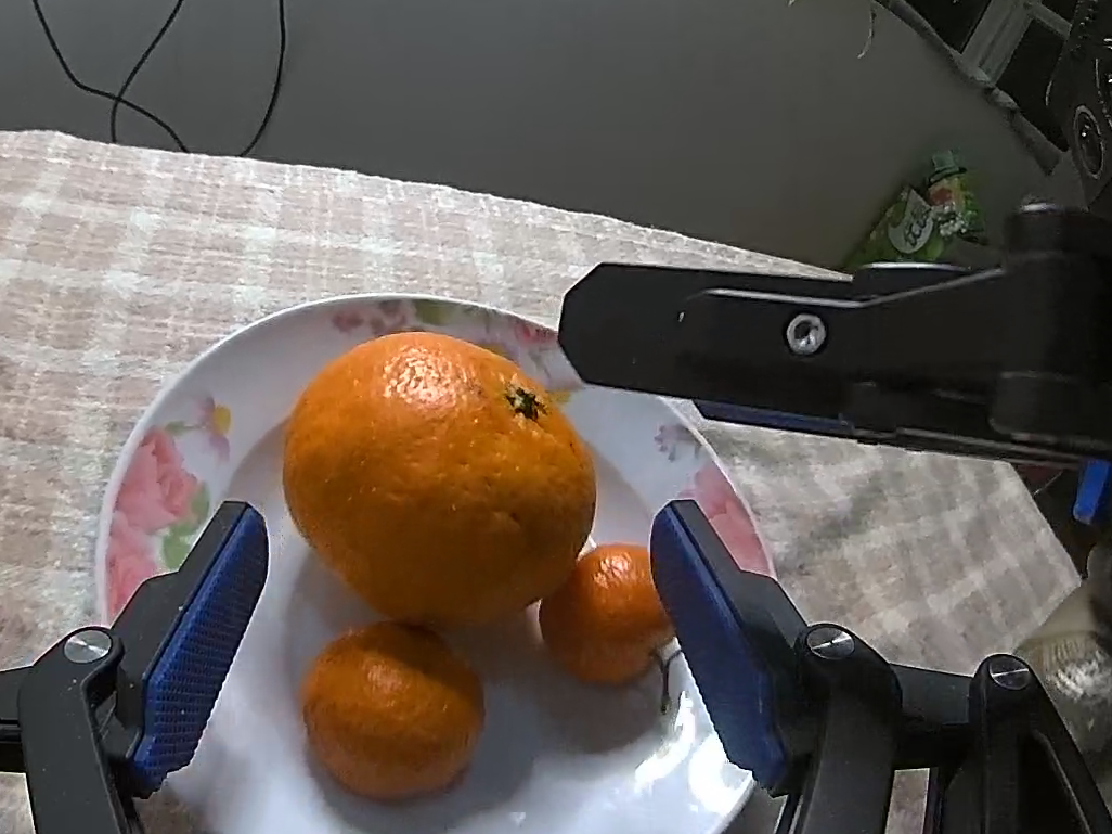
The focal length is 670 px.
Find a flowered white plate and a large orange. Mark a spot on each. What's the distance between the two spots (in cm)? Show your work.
Flowered white plate: pixel (591, 797), depth ≈ 12.8 cm
Large orange: pixel (434, 474), depth ≈ 12.2 cm
Difference in the image plane ≈ 9.0 cm
Depth difference = 12.8 - 12.2 = 0.6 cm
Straight-line distance = √(difference in the image plane² + depth difference²) = √(9.0² + 0.6²) = 9.0 cm
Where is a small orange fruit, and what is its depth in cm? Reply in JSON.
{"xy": [392, 698], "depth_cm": 11.3}
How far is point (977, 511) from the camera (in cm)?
28.1
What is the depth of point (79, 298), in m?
0.20
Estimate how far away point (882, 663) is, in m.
0.07
